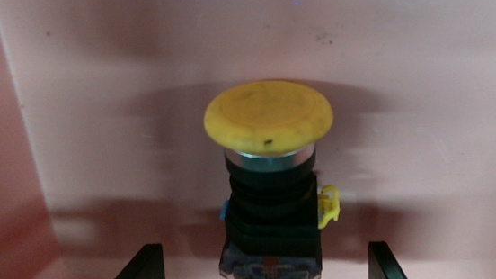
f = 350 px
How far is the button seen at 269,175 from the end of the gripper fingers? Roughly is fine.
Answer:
74 mm
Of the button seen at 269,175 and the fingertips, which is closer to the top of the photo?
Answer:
the button seen at 269,175
